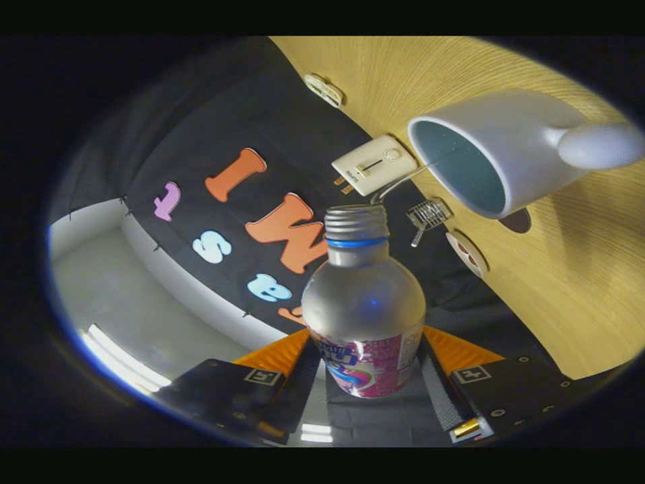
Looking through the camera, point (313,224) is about 85.3 cm away.
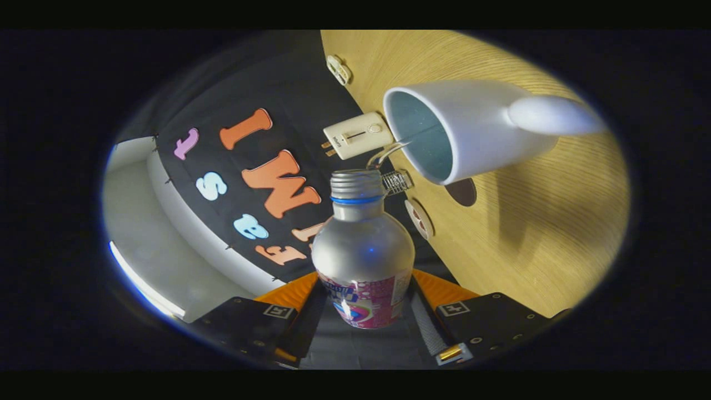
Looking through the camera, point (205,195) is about 76.6 cm away.
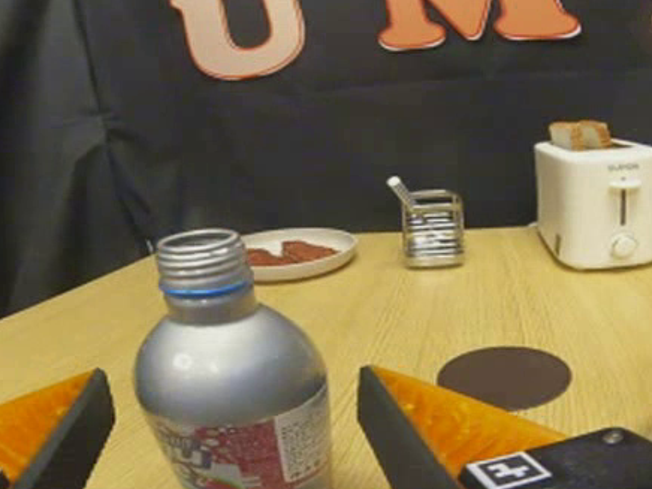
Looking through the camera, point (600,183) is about 46.3 cm away.
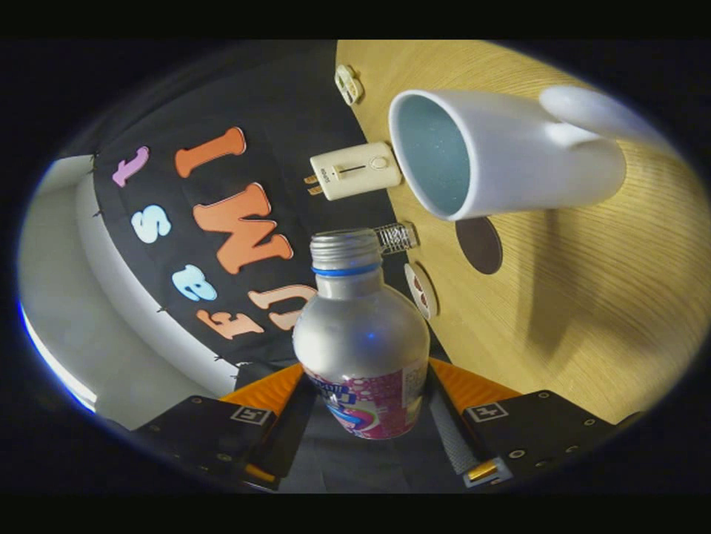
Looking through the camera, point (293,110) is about 57.6 cm away.
